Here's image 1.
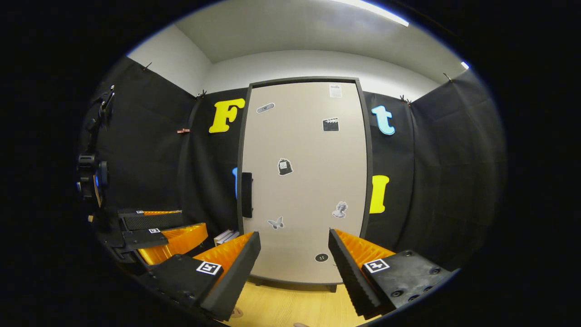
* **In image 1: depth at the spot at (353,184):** 330 mm
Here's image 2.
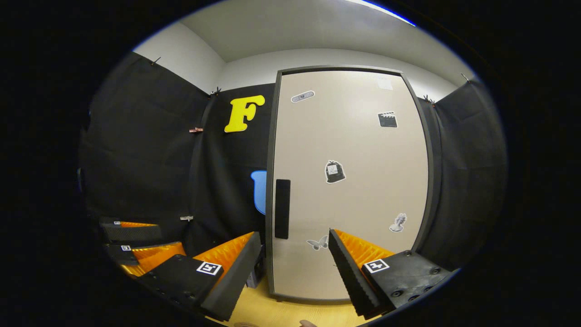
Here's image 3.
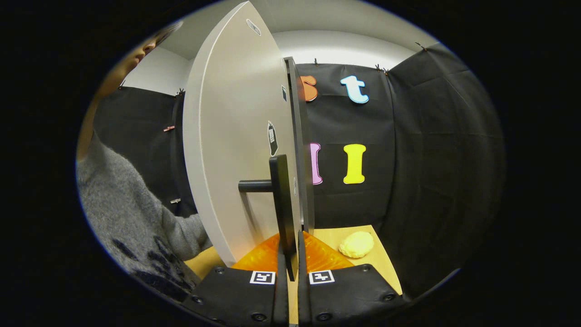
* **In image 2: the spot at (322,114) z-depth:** 295 mm
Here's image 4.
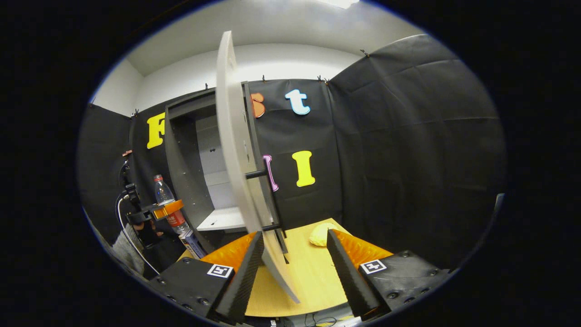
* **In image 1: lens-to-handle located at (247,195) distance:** 369 mm
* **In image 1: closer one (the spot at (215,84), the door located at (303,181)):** The door located at (303,181)
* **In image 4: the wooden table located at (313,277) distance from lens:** 430 mm
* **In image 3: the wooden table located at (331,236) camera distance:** 707 mm
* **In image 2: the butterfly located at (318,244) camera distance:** 267 mm
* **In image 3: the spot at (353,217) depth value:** 911 mm
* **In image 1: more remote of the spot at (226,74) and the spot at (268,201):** The spot at (226,74)
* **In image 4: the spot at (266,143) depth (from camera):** 967 mm
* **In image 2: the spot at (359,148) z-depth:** 263 mm
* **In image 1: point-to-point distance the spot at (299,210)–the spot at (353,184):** 157 mm
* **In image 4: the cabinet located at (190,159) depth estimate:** 580 mm
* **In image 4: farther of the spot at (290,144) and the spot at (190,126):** The spot at (290,144)
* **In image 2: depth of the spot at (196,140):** 868 mm
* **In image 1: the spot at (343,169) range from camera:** 340 mm
